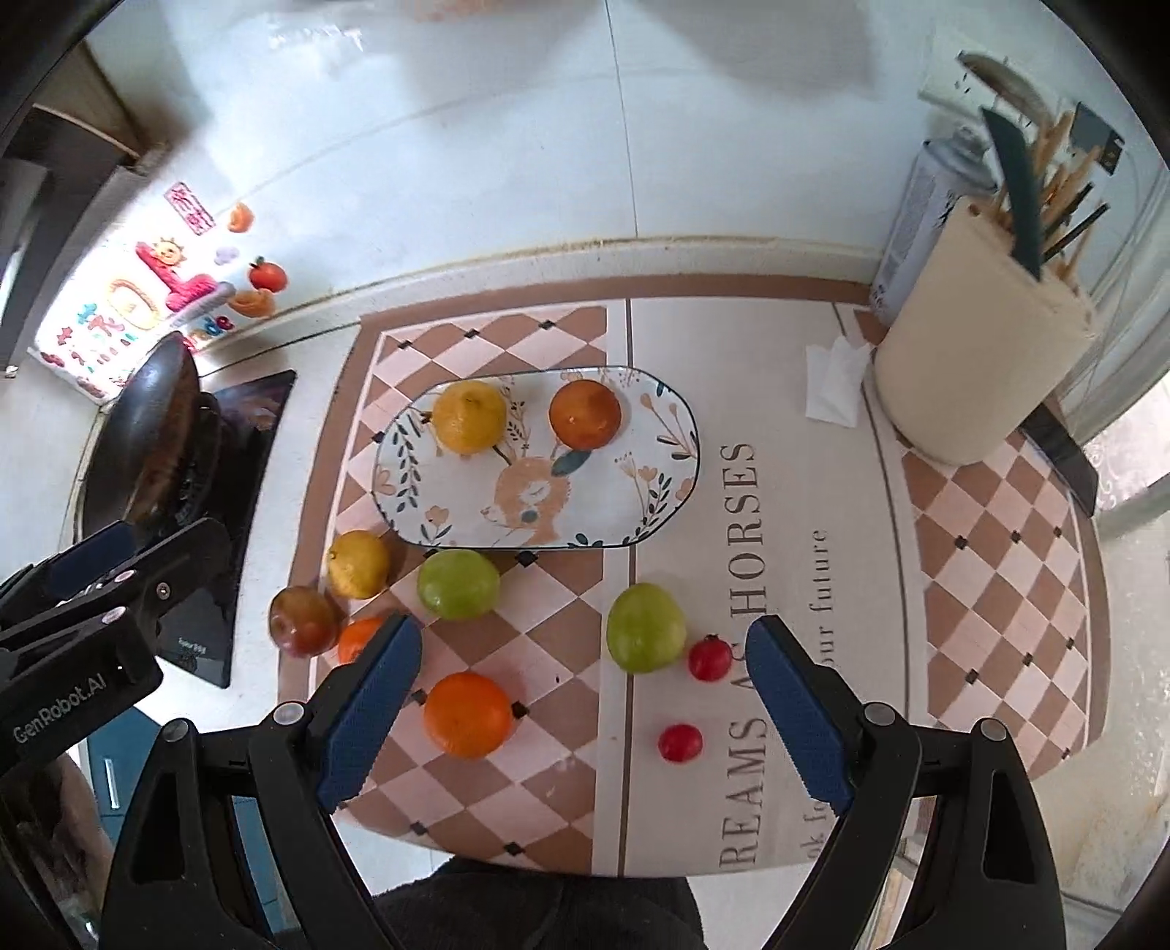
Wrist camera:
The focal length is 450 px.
Question: Tell me how far it is between the orange at (465, 710) and the floral plate at (530, 492). Give it in centimeters. Reply in plain English.
Answer: Straight-line distance, the orange at (465, 710) to the floral plate at (530, 492): 17.8 cm.

Question: Give the 3D distance separating the white tissue at (834, 370) and the green apple at (648, 625). Give it in centimeters. Use a full sentence.
Answer: Measured in 3D, the distance from the white tissue at (834, 370) to the green apple at (648, 625) is 27.1 cm.

Question: How wide is the green apple at (648, 625) from the gripper's point of view? Give it in centimeters. Use a full sentence.
Answer: The breadth of the green apple at (648, 625) is about 5.3 cm.

Question: Can you tell how far the green apple at (648, 625) is from the camera? Give it in centimeters. Use a full sentence.
Answer: The distance between the lens and the green apple at (648, 625) is 27.7 cm.

